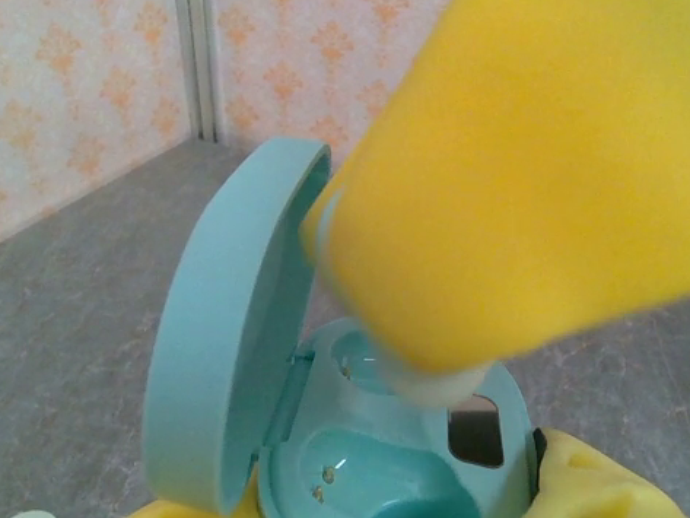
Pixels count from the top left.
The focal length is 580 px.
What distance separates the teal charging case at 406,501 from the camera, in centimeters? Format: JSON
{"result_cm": 7.9}

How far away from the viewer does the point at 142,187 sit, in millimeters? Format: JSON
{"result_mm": 729}

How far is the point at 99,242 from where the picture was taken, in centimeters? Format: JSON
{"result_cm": 62.7}

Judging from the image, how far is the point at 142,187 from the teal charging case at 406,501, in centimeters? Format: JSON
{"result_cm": 71.0}

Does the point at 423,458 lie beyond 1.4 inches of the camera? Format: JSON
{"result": true}

